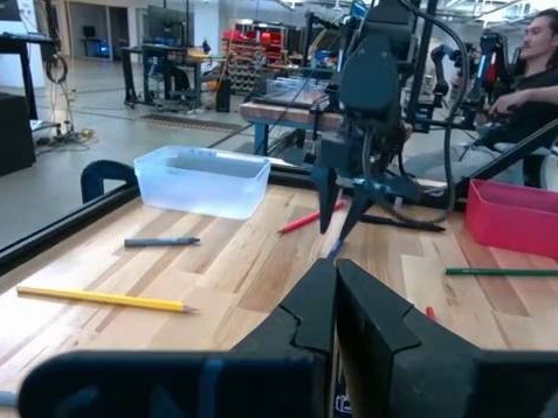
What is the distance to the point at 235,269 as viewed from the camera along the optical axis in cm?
44.3

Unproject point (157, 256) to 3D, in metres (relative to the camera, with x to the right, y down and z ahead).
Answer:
(-0.142, 0.056, 0.457)

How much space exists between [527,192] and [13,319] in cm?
70.9

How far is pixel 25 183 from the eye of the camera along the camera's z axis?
9.613 ft

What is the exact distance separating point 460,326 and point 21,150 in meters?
3.70

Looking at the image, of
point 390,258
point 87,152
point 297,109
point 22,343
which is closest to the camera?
point 22,343

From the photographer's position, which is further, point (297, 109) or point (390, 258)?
point (297, 109)

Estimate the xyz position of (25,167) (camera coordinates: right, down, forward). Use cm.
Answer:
(-208.9, -34.3, 326.0)

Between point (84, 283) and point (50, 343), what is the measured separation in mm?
90

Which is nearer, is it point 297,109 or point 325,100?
point 297,109

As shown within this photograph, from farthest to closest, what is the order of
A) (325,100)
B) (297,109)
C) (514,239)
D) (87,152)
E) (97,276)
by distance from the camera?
(87,152), (325,100), (297,109), (514,239), (97,276)

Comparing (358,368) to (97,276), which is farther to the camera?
(97,276)

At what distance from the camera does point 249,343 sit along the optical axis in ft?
0.20

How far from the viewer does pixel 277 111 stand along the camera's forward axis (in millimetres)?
1722

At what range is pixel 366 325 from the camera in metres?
0.07

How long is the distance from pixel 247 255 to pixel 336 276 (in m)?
0.39

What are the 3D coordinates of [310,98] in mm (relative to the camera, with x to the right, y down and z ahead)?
(163, -561, 1923)

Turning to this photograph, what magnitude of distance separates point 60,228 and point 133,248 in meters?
0.10

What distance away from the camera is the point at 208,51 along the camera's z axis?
465.3cm

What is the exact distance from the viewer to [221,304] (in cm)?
38.0

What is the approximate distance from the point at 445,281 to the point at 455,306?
0.162 feet

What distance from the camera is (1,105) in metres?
3.00

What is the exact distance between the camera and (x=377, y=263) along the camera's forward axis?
476 mm
